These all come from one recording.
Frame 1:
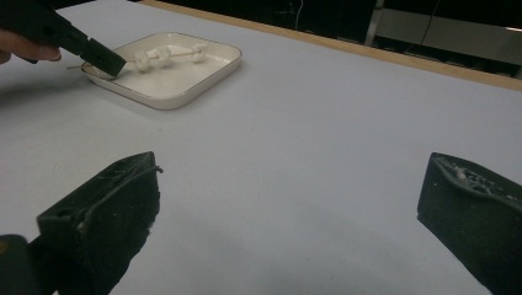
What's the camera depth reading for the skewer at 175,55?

Maybe 372 mm.

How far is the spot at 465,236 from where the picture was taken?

Close to 71 mm.

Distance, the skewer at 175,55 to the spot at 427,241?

Just about 357 mm.

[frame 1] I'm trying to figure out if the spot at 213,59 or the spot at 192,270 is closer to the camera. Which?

The spot at 192,270, I think.

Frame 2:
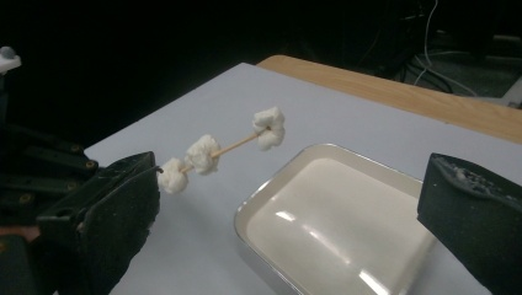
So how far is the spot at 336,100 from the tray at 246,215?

Around 236 mm.

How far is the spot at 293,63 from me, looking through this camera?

Maybe 576 mm.

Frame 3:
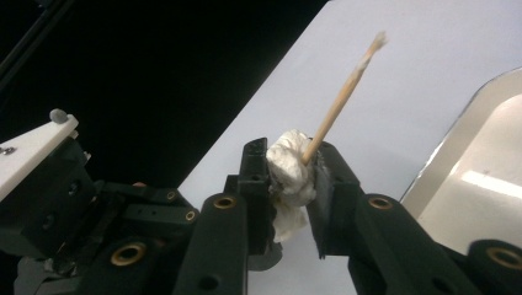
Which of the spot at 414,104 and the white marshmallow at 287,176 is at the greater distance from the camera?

The spot at 414,104 is farther.

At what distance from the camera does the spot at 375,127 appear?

Maybe 247 mm.

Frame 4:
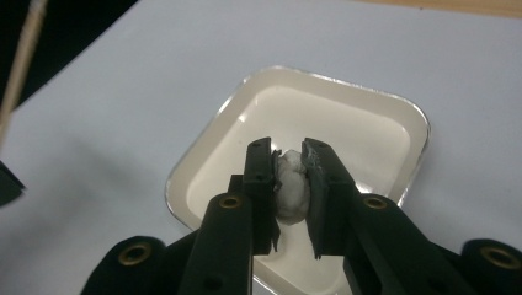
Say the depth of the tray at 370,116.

203 mm from the camera.

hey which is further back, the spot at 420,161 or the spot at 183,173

The spot at 183,173 is the farther one.

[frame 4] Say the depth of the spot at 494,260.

Looks like 55 mm.

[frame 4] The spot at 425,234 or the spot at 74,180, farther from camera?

I'd go with the spot at 74,180.

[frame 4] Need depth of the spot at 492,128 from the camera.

Estimated at 175 mm.

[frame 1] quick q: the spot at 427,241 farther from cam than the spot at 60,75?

no

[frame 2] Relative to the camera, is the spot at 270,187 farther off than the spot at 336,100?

no

